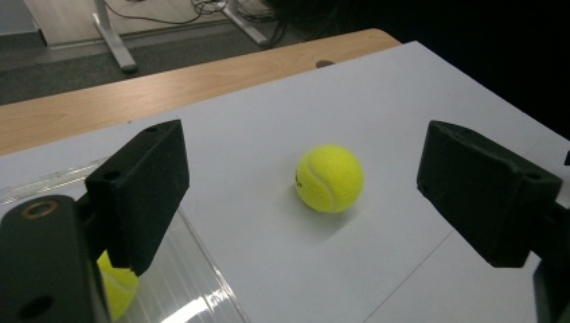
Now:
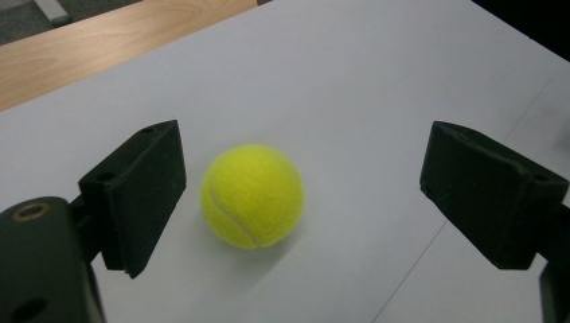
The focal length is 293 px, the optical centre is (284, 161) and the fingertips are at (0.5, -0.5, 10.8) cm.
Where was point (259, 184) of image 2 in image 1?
[342, 163]
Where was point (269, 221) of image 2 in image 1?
[346, 187]
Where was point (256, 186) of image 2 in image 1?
[340, 164]
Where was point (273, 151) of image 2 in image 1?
[347, 148]
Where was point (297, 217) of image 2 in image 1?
[360, 193]
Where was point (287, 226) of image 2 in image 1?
[355, 195]
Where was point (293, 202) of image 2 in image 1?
[360, 180]
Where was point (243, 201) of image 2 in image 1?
[332, 171]
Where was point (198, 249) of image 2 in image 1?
[286, 212]
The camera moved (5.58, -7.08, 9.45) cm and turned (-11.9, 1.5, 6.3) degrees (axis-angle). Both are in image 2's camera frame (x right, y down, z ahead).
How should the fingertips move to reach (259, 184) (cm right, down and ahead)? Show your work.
Match in image 1: (342, 163)
Lens distortion: small
Corrected for the turn = (342, 163) rotated by (11.9, -1.5, -6.3) degrees = (332, 95)
Disparity in y = 95 - 184 = -89 px
Pixels from centre = 95 - 161 = -66 px
Depth = (focal length * move down - pixels from centre * move ahead) / disparity = (293 * (-7.08) - (-66) * 9.45) / (-89) = (-2074.44 - (-623.7)) / (-89) = -1450.74 / (-89) = 16.3 cm
Right of the camera = (x - centre x) * depth / focal length = (259 - 284) * 16.3 / 293 = -1.4 cm
Down from the camera = (y - centre y) * depth / focal length = (184 - 161) * 16.3 / 293 = 1.3 cm
Offset = (right, down, depth) - fingertips = (-1.4, 1.3, 16.3) - (0.5, -0.5, 10.8) = (-1.9, 1.8, 5.5) cm
Between the fingers? no
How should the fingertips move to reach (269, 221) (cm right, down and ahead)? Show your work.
Match in image 1: (346, 187)
Lens distortion: small
Corrected for the turn = (346, 187) rotated by (11.9, -1.5, -6.3) degrees = (337, 119)
Disparity in y = 119 - 221 = -102 px
Pixels from centre = 119 - 161 = -42 px
Depth = (focal length * move down - pixels from centre * move ahead) / disparity = (293 * (-7.08) - (-42) * 9.45) / (-102) = (-2074.44 - (-396.9)) / (-102) = -1677.54 / (-102) = 16.4 cm
Right of the camera = (x - centre x) * depth / focal length = (269 - 284) * 16.4 / 293 = -0.8 cm
Down from the camera = (y - centre y) * depth / focal length = (221 - 161) * 16.4 / 293 = 3.4 cm
Offset = (right, down, depth) - fingertips = (-0.8, 3.4, 16.4) - (0.5, -0.5, 10.8) = (-1.3, 3.9, 5.6) cm
Between the fingers? no
